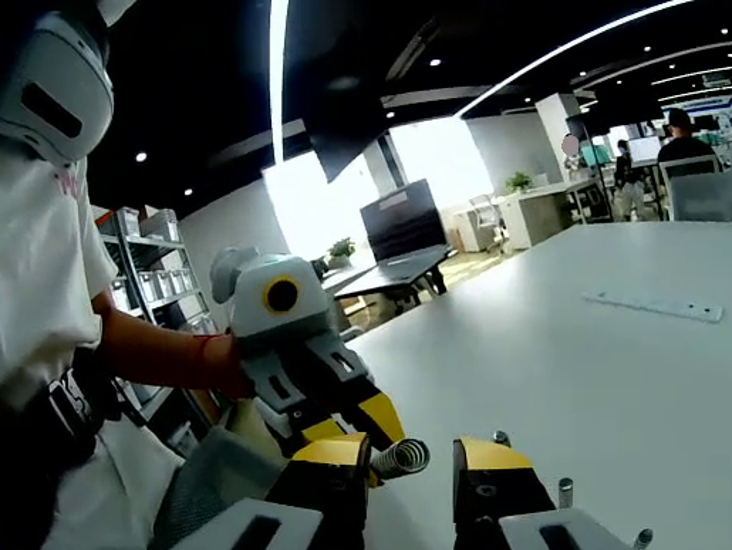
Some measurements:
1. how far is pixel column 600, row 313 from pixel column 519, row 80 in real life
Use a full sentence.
The straight-line distance between pixel column 519, row 80 and pixel column 600, row 313 is 17.7 feet.
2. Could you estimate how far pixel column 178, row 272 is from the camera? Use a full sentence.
In camera coordinates, pixel column 178, row 272 has a depth of 8.4 feet.
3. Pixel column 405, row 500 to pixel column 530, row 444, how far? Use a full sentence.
Between pixel column 405, row 500 and pixel column 530, row 444, the distance is 0.5 feet.
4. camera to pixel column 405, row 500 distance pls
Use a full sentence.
In this image, the depth of pixel column 405, row 500 is roughly 0.8 feet.
